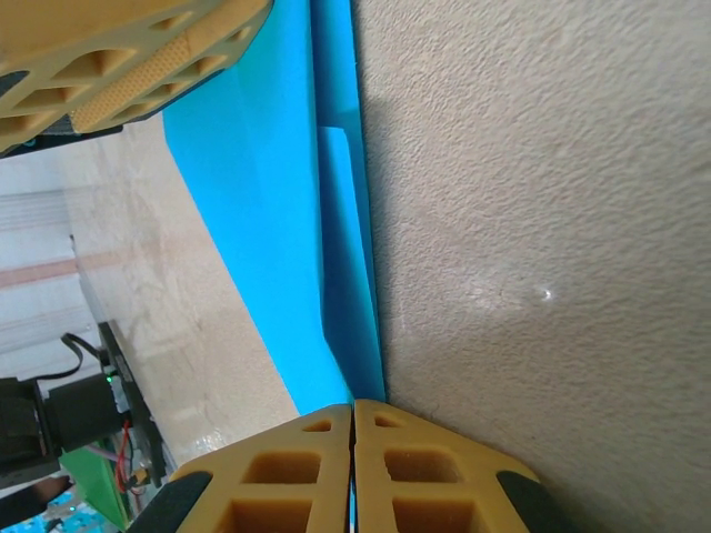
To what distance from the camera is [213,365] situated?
0.189m

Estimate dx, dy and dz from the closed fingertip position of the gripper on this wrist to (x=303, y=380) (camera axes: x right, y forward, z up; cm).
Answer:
(-1.4, 2.2, 0.3)

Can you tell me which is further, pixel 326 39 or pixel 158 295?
pixel 158 295

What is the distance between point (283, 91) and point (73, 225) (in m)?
0.600

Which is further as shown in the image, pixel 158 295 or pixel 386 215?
pixel 158 295

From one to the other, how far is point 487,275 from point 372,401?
0.132ft

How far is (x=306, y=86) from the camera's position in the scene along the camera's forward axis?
79mm

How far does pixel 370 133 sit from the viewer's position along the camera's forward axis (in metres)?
0.077

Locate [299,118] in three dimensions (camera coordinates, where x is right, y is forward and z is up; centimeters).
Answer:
(-1.0, 8.5, 2.8)

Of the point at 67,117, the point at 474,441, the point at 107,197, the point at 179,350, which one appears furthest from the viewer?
the point at 107,197

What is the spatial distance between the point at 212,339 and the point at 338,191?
0.122 metres

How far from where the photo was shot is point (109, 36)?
0.203ft

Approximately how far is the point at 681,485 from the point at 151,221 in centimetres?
22.3

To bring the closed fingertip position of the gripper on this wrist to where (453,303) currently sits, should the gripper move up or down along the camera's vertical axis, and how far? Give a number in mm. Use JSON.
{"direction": "up", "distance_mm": 28}

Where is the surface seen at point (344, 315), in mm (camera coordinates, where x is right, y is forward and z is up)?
(-2, 89, -11)

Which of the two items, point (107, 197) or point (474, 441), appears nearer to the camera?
point (474, 441)

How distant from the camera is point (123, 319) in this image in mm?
384

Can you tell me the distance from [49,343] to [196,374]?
2.071 ft

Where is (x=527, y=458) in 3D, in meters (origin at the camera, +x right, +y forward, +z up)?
(0.026, 0.065, -0.029)

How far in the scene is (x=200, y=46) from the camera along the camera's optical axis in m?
0.083

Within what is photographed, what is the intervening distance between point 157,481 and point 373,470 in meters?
0.404

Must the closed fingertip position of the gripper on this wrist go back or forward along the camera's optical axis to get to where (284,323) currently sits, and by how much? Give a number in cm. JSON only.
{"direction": "forward", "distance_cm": 2.3}

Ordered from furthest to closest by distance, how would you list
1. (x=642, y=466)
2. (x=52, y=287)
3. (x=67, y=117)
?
(x=52, y=287) > (x=67, y=117) > (x=642, y=466)

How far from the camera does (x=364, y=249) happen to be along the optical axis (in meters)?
0.081

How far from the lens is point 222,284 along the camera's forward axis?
0.513 feet

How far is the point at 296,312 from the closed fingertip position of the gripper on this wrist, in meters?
0.031

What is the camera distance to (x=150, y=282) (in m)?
0.255
